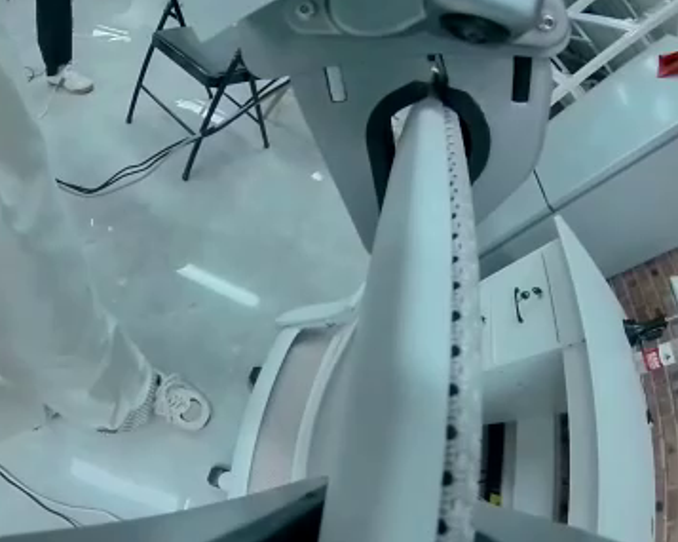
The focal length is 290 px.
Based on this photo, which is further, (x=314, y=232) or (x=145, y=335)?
(x=314, y=232)

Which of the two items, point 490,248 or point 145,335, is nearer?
point 145,335

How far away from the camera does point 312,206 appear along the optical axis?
49.92 inches

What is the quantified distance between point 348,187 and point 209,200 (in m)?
1.064

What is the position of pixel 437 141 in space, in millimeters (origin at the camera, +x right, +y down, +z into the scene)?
(29, -40, 83)

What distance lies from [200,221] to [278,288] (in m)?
0.368

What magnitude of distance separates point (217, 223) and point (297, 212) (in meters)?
0.333

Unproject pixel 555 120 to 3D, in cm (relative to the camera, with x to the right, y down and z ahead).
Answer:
(91.6, -70.4, 103.6)

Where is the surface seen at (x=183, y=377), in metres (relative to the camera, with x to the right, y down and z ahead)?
(-0.451, 0.286, 0.725)

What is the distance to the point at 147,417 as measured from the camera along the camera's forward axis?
2.017ft

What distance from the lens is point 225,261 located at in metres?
0.958

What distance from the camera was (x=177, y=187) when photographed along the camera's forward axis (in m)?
1.014

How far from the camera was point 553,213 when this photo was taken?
90.5 cm

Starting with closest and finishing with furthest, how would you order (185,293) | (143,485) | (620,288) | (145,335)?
(143,485) → (145,335) → (185,293) → (620,288)

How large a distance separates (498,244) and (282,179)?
952 millimetres

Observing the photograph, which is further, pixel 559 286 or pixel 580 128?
pixel 580 128

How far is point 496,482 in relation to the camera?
93.6 centimetres

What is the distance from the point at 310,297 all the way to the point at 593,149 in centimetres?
116.0

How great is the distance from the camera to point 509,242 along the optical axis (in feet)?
3.467

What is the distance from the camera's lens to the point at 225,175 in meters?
1.133

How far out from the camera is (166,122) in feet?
3.740

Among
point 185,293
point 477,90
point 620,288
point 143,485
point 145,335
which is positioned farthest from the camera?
point 620,288

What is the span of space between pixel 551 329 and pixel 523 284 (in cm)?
18.3
